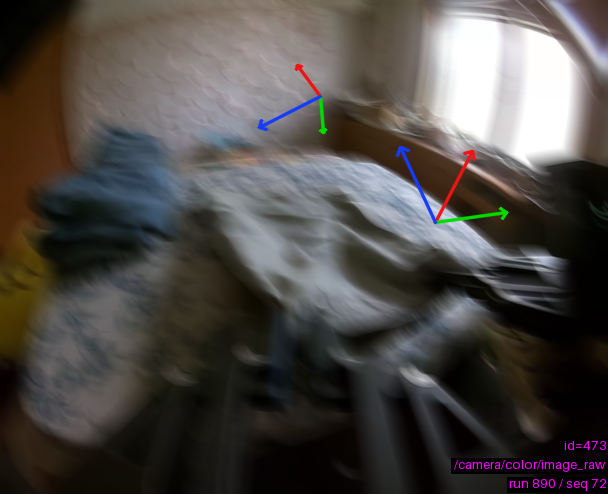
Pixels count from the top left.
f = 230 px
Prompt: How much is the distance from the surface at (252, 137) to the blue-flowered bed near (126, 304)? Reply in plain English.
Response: approx 78.0 in

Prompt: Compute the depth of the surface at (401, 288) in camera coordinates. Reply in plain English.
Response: I'd say 7.1 in.

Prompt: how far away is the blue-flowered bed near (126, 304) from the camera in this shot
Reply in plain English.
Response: I'd say 6.8 in.

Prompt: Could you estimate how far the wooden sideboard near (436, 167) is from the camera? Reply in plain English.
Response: Around 47.4 in.

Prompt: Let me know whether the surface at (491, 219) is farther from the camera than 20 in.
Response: Yes

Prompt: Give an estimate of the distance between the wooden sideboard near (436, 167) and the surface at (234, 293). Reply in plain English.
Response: ~58.5 in

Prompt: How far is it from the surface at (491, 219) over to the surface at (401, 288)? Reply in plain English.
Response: Looks like 49.6 in.

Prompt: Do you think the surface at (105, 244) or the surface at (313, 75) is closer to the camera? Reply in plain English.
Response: The surface at (105, 244).

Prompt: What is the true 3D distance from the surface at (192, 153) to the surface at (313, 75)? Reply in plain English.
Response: Roughly 49.3 in.

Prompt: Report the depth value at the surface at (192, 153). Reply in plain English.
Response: 66.3 in, roughly.

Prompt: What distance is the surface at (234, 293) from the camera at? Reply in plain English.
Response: Estimated at 7.9 in.

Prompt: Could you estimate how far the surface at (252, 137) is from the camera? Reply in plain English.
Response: Estimated at 71.5 in.

